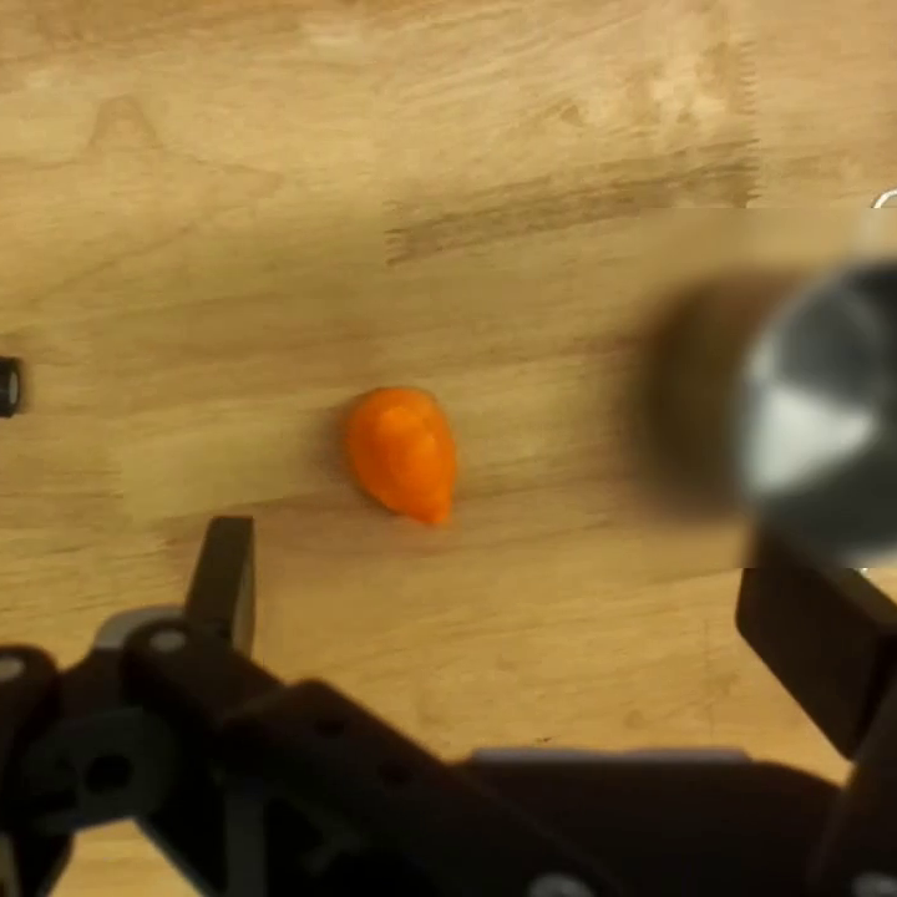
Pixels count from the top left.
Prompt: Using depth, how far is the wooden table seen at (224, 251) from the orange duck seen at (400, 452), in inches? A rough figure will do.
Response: 4 in

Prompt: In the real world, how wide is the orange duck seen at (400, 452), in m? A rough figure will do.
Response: 0.04 m

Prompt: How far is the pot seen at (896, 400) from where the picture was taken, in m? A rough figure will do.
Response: 0.33 m

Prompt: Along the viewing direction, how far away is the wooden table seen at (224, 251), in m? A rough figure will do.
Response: 0.32 m

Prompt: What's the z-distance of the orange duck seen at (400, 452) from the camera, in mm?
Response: 302 mm

